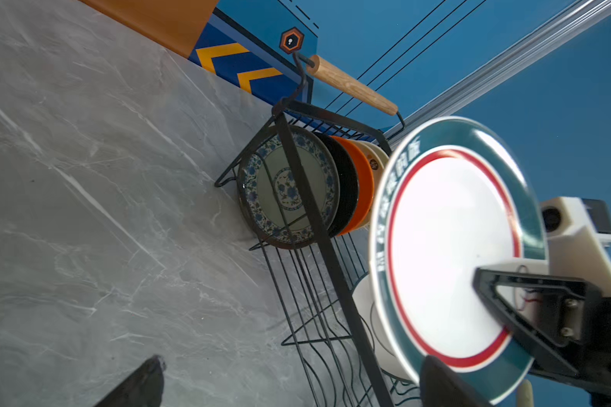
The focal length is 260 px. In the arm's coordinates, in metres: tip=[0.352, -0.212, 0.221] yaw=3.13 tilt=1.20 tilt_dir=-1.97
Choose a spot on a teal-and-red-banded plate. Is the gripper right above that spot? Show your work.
Teal-and-red-banded plate: at (455, 211)
Spot straight below the gripper: (117, 392)
Gap right in the image ≈ 0.129 m
Gap up in the image ≈ 0.105 m
Image right, in the arm's axes = (cos(yaw), sin(yaw)) = (cos(3.13), sin(3.13)) = (-1.000, 0.012)
Image up, in the arm's axes = (-sin(yaw), cos(yaw)) = (-0.012, -1.000)
Move = gap right × image right + gap up × image up = 0.129 × (-1.000, 0.012) + 0.105 × (-0.012, -1.000) = (-0.130, -0.103) m
Target = tip + move = (0.352, -0.212) + (-0.130, -0.103) = (0.222, -0.315) m
Length of the move = √((-0.130)² + (-0.103)²) = 0.166 m
Lined up (within 0.02 m)? 0.166 ≥ 0.02, so no
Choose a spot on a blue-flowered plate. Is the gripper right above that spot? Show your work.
Blue-flowered plate: at (267, 182)
Spot straight below the gripper: (117, 392)
Gap right in the image ≈ 0.095 m
Gap up in the image ≈ 0.234 m
Image right, in the arm's axes = (cos(yaw), sin(yaw)) = (cos(3.13), sin(3.13)) = (-1.000, 0.012)
Image up, in the arm's axes = (-sin(yaw), cos(yaw)) = (-0.012, -1.000)
Move = gap right × image right + gap up × image up = 0.095 × (-1.000, 0.012) + 0.234 × (-0.012, -1.000) = (-0.098, -0.233) m
Target = tip + move = (0.352, -0.212) + (-0.098, -0.233) = (0.254, -0.445) m
Length of the move = √((-0.098)² + (-0.233)²) = 0.253 m
Lined up (within 0.02 m)? 0.253 ≥ 0.02, so no
